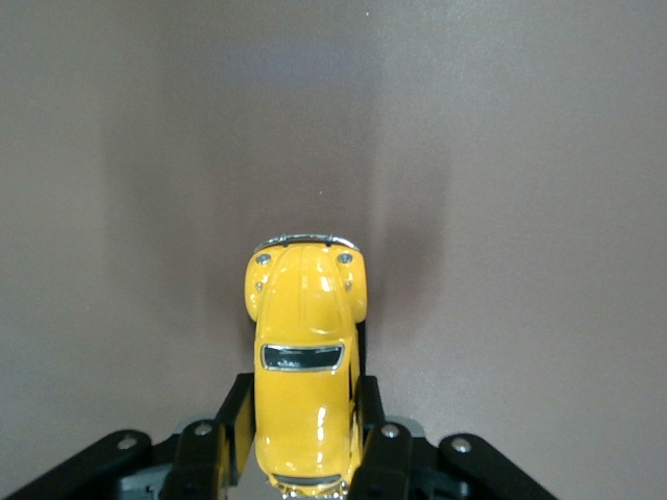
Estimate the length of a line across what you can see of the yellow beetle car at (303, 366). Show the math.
True size: about 3.9 cm
Edges: (254, 366), (359, 366)
Size in the image = 359 - 254 = 105 px
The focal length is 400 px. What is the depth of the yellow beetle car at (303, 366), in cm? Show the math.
Distance = focal length * true size / size in the image = 400 * 3.9 / 105 = 14.9 cm
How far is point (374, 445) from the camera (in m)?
0.110
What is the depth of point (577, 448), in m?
0.172
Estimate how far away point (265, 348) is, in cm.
14.5
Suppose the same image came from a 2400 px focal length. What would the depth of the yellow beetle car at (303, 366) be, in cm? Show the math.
Distance = focal length * true size / size in the image = 2400 * 3.9 / 105 = 89.1 cm
